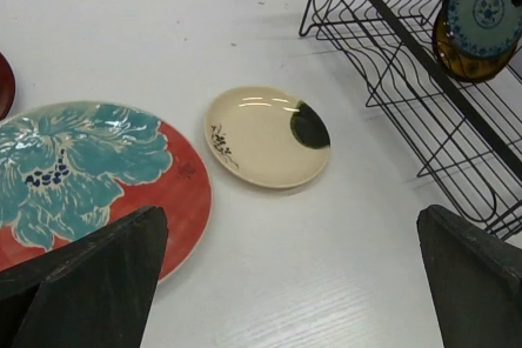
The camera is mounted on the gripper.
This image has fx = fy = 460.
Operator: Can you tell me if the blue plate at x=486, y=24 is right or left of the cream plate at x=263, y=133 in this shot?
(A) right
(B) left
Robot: A
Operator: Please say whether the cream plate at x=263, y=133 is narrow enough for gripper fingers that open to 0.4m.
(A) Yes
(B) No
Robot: A
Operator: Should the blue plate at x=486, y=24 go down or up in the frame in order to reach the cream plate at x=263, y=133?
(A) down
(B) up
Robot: A
